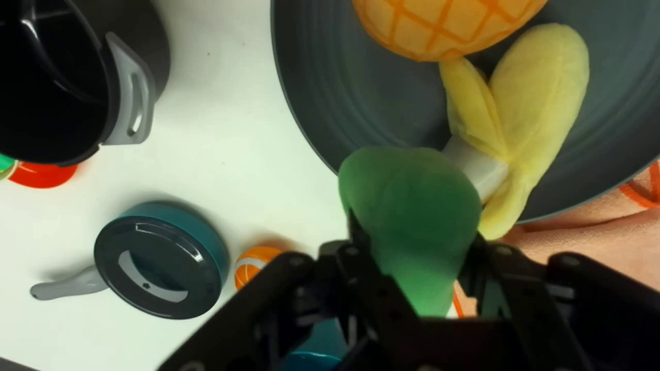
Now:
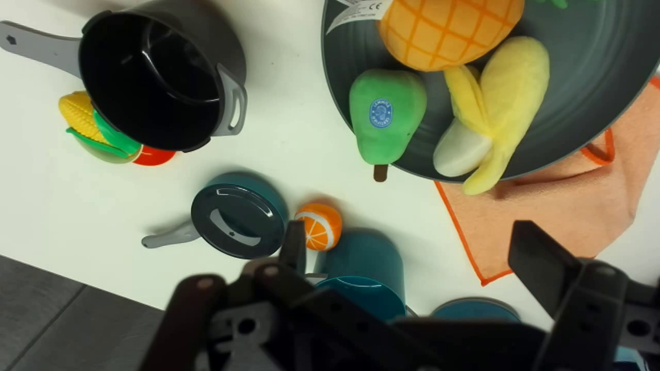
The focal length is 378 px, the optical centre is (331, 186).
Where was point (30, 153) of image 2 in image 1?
out of view
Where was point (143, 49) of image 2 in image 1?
[24, 18]
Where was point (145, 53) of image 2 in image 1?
[28, 24]
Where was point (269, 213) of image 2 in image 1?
[198, 258]
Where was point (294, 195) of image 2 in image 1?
[236, 234]
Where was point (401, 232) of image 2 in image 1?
hidden
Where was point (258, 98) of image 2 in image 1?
[188, 100]
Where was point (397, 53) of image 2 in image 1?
[380, 28]
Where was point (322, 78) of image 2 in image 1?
[275, 77]
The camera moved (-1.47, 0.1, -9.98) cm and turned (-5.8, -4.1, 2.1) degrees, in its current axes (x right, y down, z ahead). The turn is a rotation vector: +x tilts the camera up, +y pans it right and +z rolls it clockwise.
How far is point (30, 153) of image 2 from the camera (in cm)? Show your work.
Same point in image 1: out of view, so can't triangulate
Depth ~ 46.3 cm
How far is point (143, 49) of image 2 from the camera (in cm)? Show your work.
Same point in image 1: (24, 18)
Lens distortion: small
With the camera's turn undone = (24, 18) rotated by (5.8, 4.1, -2.1) degrees = (47, -8)
Shift in x = 47 - 143 = -96 px
Pixels from centre = 47 - 331 = -284 px
Depth = (focal length * move right - pixels from centre * move ahead) / shift = (378 * (-1.47) - (-284) * (-9.98)) / (-96) = (-555.66 - 2834.32) / (-96) = -3389.98 / (-96) = 35.3 cm
